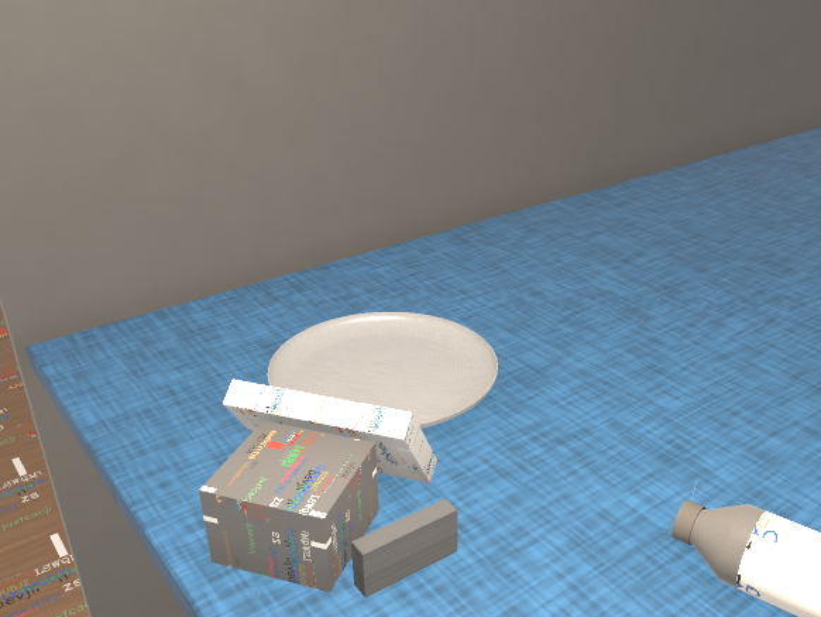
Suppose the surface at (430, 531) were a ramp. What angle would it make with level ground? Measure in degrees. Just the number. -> 89
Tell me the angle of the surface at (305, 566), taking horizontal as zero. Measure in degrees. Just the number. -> 90
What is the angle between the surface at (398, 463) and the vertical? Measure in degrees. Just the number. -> 34
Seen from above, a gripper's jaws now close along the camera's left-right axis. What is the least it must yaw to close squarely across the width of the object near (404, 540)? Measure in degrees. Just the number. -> 57
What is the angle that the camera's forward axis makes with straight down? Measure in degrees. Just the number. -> 63
